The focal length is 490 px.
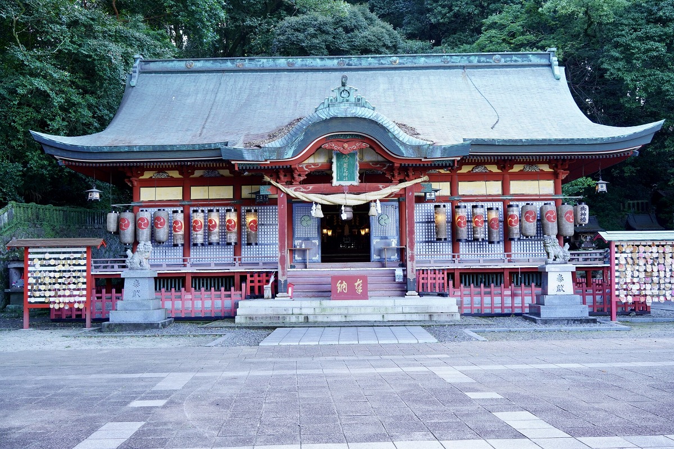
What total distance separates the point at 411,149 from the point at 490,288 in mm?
4735

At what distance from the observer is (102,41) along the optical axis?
19875 millimetres

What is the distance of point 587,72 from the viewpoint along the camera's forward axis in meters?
27.3

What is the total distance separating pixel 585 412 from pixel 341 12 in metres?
29.6

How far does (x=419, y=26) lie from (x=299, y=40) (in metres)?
10.4

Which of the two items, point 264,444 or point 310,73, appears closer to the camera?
point 264,444

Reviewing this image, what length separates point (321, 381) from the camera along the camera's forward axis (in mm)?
6828

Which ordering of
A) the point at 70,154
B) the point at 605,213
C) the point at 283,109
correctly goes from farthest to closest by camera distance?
1. the point at 605,213
2. the point at 283,109
3. the point at 70,154

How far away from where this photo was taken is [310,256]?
1702 centimetres

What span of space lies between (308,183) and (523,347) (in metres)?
9.78

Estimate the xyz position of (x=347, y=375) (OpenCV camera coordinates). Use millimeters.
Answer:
(152, 2219, 7141)

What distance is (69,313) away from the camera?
558 inches

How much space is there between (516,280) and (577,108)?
23.9ft

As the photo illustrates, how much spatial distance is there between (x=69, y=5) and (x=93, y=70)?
107 inches

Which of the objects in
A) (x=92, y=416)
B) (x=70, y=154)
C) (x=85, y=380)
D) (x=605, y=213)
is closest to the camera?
(x=92, y=416)

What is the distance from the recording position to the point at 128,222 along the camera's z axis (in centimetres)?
1573

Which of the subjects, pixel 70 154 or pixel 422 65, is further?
pixel 422 65

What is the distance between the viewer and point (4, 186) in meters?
19.1

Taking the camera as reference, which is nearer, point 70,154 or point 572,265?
point 572,265

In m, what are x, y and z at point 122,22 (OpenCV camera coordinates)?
(-10.39, -9.79, 23.62)

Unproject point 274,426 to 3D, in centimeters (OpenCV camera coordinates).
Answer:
(-64, 208, 501)

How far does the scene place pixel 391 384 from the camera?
21.6 feet

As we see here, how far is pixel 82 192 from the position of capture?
79.7 feet
